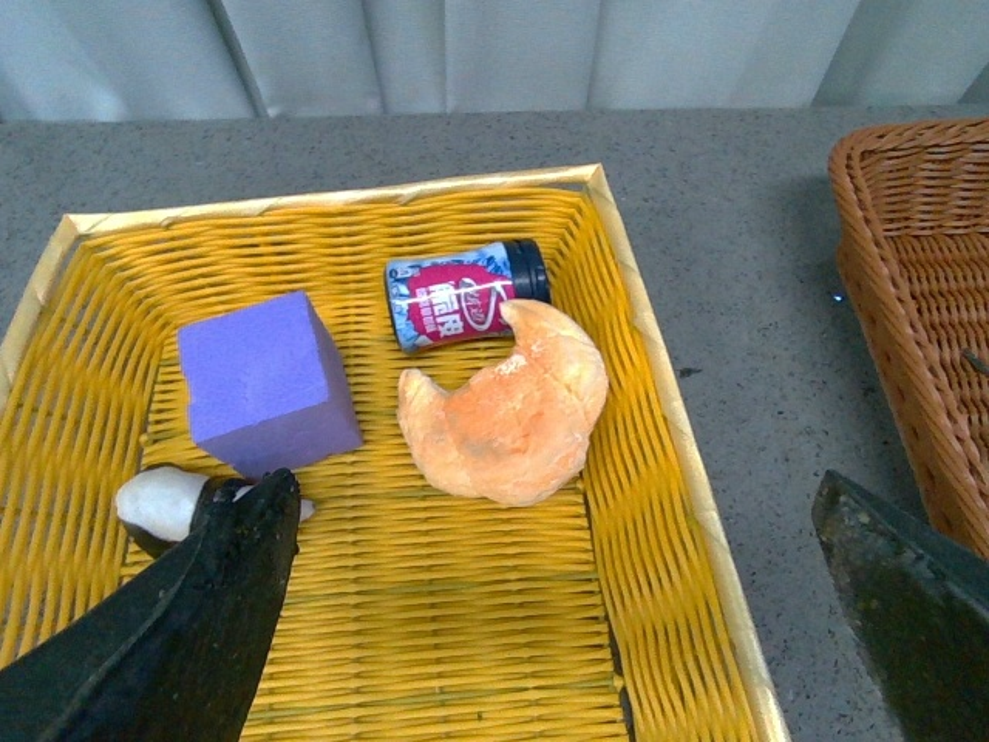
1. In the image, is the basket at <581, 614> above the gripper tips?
No.
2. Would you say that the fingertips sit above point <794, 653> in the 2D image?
Yes.
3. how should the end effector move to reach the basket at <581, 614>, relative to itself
Right 2.9 cm / down 15.9 cm / forward 10.5 cm.
